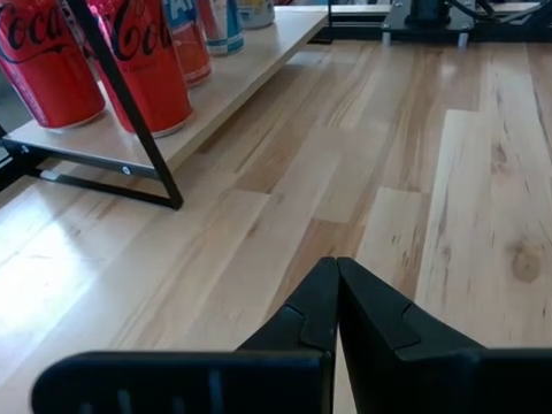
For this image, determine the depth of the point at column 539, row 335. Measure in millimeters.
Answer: 199 mm
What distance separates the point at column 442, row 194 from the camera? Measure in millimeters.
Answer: 296 mm
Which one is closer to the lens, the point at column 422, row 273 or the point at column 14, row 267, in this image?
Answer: the point at column 422, row 273
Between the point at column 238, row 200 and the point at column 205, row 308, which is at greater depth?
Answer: the point at column 238, row 200
